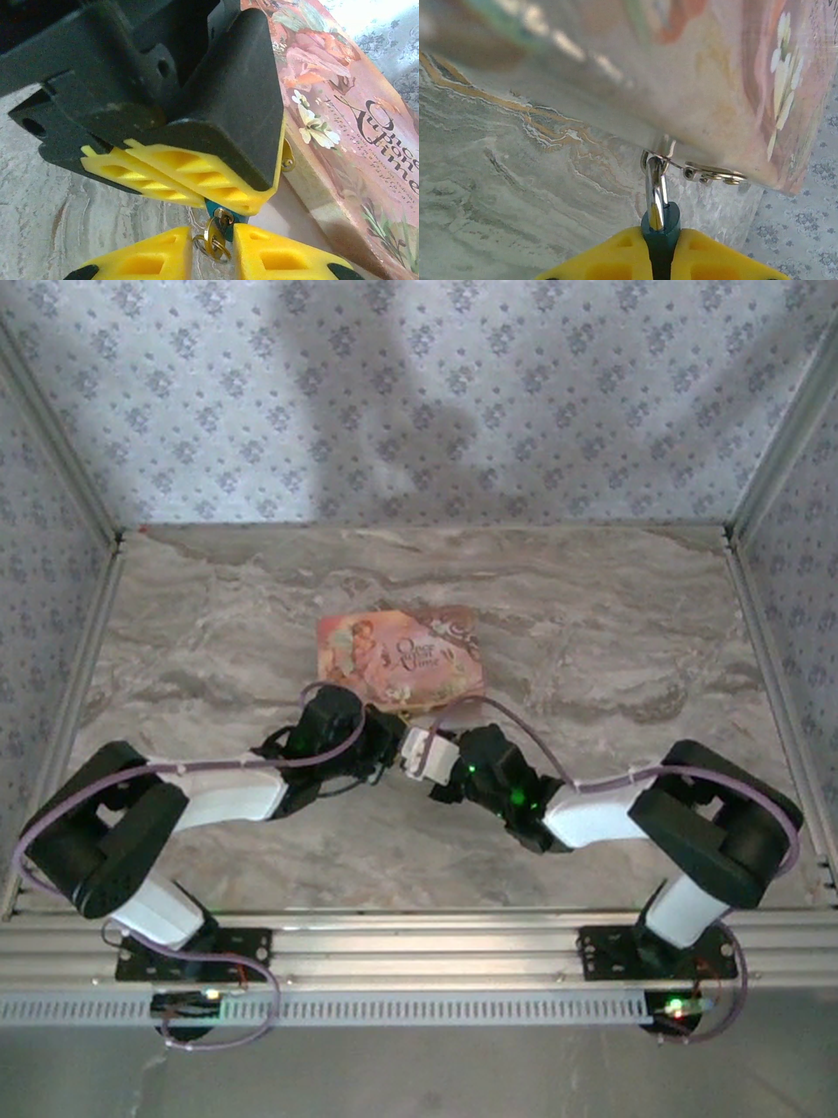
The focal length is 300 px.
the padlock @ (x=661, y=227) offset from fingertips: 0.1 cm to the left, 1.3 cm up and 0.5 cm back
